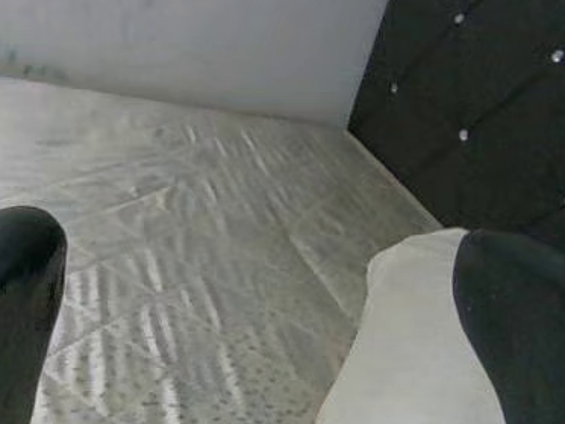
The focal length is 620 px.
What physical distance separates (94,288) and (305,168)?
61.6 cm

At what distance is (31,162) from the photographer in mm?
954

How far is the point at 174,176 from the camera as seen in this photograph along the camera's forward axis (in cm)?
105.9

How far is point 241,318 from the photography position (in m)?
0.763

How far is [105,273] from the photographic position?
75.8 cm

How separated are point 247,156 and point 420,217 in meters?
0.350

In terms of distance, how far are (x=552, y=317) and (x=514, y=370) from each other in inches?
0.54

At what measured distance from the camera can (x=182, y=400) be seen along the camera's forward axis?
613mm

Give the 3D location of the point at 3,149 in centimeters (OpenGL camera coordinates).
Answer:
(-45.4, 10.2, -96.8)

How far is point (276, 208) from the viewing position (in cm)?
106.4

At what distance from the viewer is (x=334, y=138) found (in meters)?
1.454

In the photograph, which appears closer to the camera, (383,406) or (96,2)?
(383,406)

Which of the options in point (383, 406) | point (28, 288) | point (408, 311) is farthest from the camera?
point (408, 311)

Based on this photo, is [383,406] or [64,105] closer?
[383,406]

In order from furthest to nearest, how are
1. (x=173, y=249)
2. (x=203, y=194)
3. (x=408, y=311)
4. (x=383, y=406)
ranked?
1. (x=203, y=194)
2. (x=173, y=249)
3. (x=408, y=311)
4. (x=383, y=406)

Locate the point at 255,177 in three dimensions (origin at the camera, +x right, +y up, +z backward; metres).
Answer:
(-0.052, 0.062, -1.146)

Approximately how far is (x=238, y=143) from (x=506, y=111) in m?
0.508

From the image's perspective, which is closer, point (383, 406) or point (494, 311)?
point (494, 311)

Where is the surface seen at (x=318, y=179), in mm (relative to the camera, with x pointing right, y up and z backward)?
(69, 62, -1220)

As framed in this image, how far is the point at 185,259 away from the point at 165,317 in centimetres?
13.6

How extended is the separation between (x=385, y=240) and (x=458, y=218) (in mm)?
162

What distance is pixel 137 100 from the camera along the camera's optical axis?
4.357ft

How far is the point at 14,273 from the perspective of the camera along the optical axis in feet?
0.251
